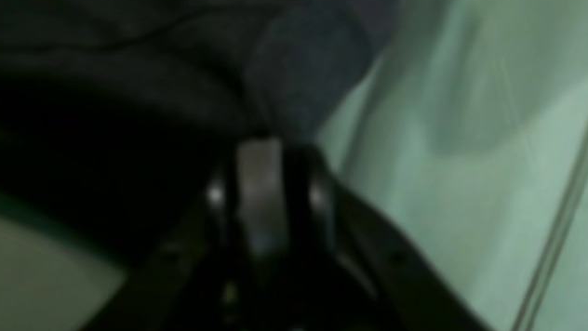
Using depth, how far is the point at [561, 91] from the point at [458, 54]? about 2.7 inches
Using depth, how far is the point at [404, 298] from the point at [583, 23]? about 12.4 inches
Using depth, how far is the point at [261, 198] from the point at [207, 244]? about 0.7 inches
Guess how far the point at [167, 269] is from the lens. about 3.2 inches
Guess how far the point at [458, 54] is from the lens. about 11.7 inches
Is the camera closer to the point at [404, 298] than to the point at [561, 91]? True or false? true
If I'm looking through this camera, how far away is the point at [583, 23]? about 12.7 inches
Find the distance between the point at [207, 244] and the camera. about 3.5 inches
